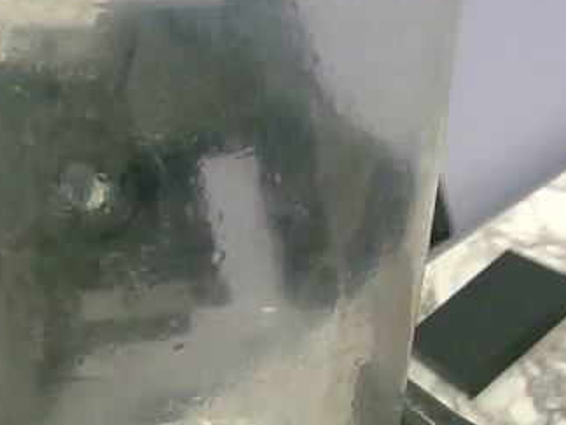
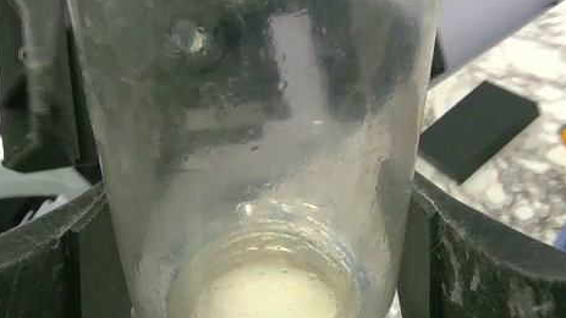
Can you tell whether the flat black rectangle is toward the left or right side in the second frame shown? Right
